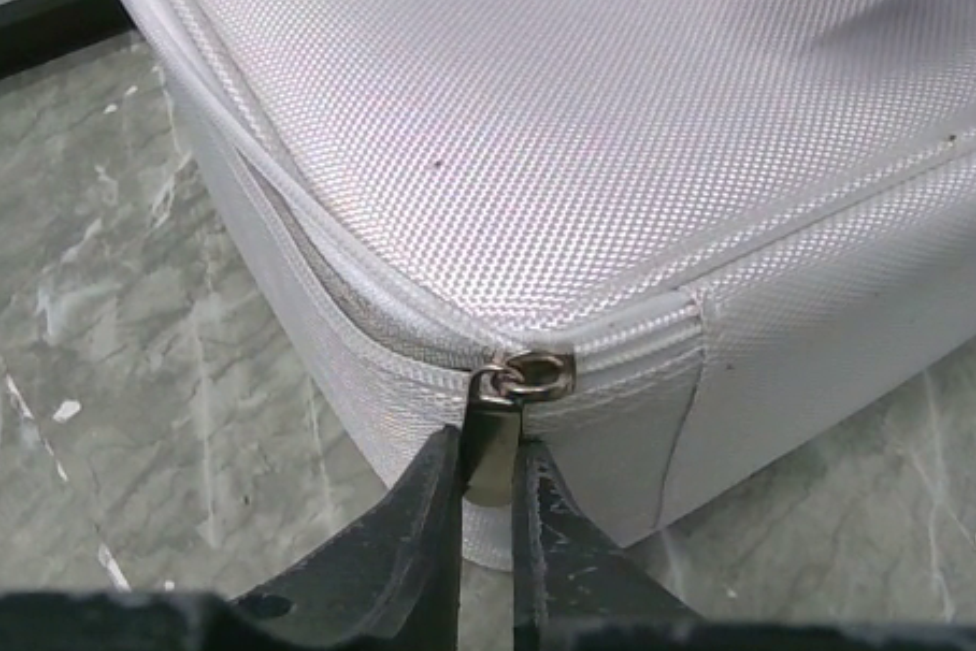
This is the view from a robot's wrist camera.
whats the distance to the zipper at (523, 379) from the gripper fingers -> 2.6 cm
